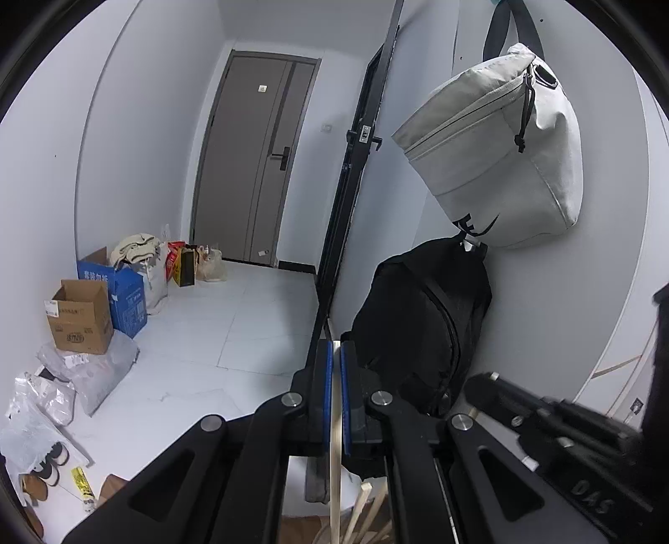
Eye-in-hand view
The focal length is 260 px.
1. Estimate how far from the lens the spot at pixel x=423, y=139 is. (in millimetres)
221 mm
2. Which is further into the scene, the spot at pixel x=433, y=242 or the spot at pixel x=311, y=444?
The spot at pixel x=433, y=242
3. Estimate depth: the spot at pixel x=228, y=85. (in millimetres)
1623 mm
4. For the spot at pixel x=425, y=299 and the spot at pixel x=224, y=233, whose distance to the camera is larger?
The spot at pixel x=224, y=233
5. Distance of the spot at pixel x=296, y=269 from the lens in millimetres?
2363 mm
